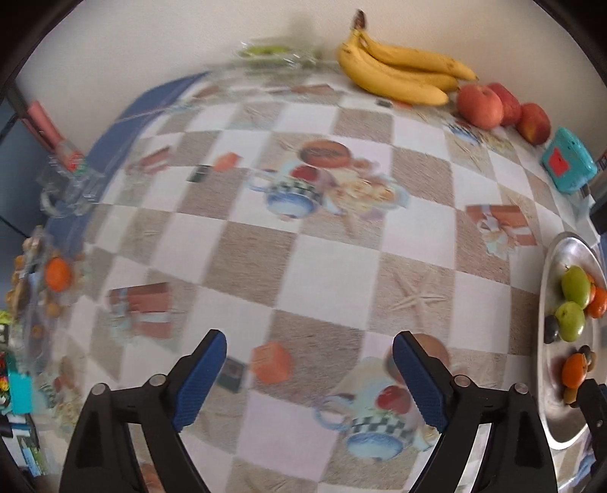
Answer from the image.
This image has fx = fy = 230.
(1) Pixel <308, 293> is how far from the camera? A rough figure will do. Answer in a sentence.
Solution: From the lens, pixel <308, 293> is about 17 cm away.
(2) Of the two, pixel <232, 333> and pixel <428, 396>, which one is farther back? Answer in a sentence.
Solution: Ranking pixel <232, 333> and pixel <428, 396> by depth, the farther comes out as pixel <232, 333>.
(3) Of the two, pixel <384, 448> and pixel <262, 206>, which one is farther back? Answer in a sentence.
Solution: Comparing how far pixel <384, 448> and pixel <262, 206> are from the camera, the farther is pixel <262, 206>.
(4) the depth at pixel <475, 112>? A rough figure will do. Answer in a sentence.
Solution: Pixel <475, 112> lies at roughly 20 cm from the camera.
